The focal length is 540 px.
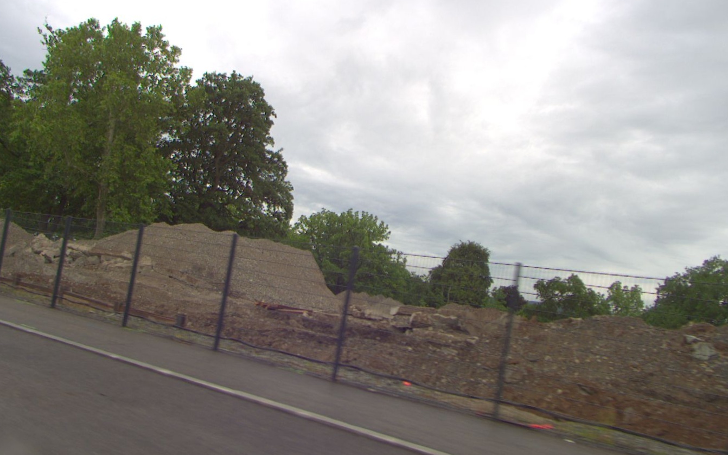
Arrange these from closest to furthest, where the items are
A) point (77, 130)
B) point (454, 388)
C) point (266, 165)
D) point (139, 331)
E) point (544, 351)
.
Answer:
1. point (139, 331)
2. point (454, 388)
3. point (544, 351)
4. point (77, 130)
5. point (266, 165)

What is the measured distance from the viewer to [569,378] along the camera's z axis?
16163 millimetres

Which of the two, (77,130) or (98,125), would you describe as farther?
(98,125)

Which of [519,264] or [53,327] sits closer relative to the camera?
[519,264]

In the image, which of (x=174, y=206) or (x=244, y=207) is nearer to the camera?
(x=174, y=206)

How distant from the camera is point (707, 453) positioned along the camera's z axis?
447 inches

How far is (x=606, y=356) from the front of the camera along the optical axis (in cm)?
1838

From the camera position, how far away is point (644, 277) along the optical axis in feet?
22.0

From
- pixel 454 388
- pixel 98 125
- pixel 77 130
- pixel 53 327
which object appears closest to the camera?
pixel 53 327

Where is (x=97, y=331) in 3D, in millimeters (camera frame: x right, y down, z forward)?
(-5028, 1867, 9605)

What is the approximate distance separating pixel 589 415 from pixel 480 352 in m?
6.93

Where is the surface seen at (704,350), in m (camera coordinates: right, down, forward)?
(10.98, 3.87, 18.05)

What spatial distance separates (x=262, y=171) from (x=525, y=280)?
46826 mm

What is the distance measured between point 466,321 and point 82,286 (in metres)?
17.1

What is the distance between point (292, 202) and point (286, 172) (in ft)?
11.7

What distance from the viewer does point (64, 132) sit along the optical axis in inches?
1681

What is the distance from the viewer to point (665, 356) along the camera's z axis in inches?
707

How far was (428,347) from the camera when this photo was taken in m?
20.3

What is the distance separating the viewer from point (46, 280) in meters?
25.1

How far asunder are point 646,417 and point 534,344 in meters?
7.91

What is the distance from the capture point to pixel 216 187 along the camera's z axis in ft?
183

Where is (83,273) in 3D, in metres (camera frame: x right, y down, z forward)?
(-15.49, 2.38, 28.33)

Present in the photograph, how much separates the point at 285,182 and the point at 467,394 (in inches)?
1884
